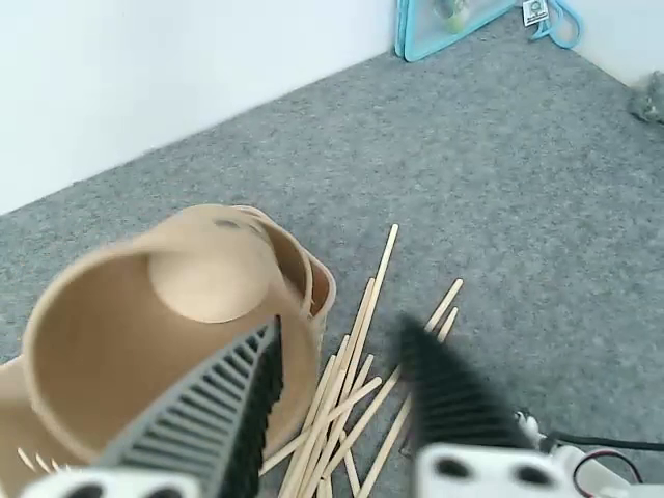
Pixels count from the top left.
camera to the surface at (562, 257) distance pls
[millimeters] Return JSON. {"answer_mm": 402}
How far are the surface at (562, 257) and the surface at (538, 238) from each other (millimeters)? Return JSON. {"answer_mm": 25}
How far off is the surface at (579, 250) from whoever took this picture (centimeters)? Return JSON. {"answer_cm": 40.6}
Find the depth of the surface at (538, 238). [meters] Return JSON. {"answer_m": 0.408}
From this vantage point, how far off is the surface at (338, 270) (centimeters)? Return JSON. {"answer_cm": 38.4}
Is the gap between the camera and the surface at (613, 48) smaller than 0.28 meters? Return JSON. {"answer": false}
